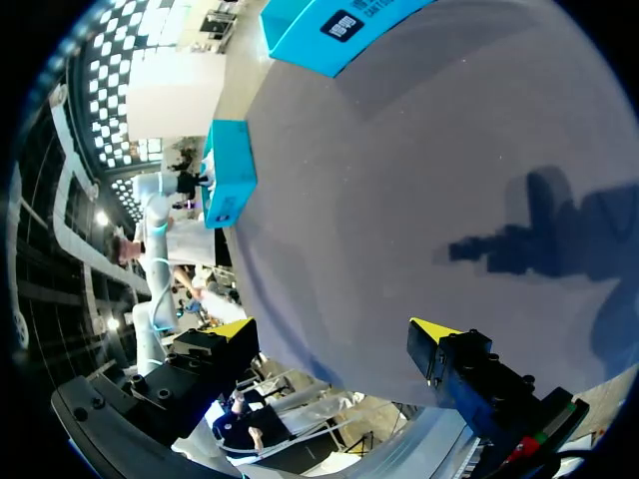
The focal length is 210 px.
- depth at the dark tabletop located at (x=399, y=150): 0.261 metres
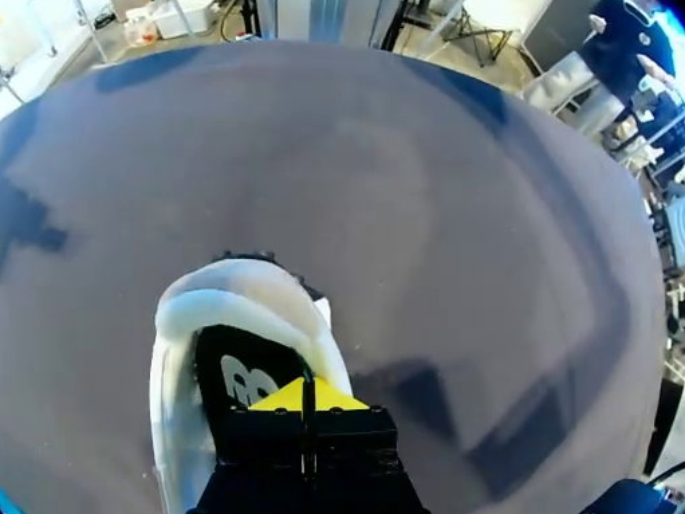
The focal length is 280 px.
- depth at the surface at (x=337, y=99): 0.246 metres
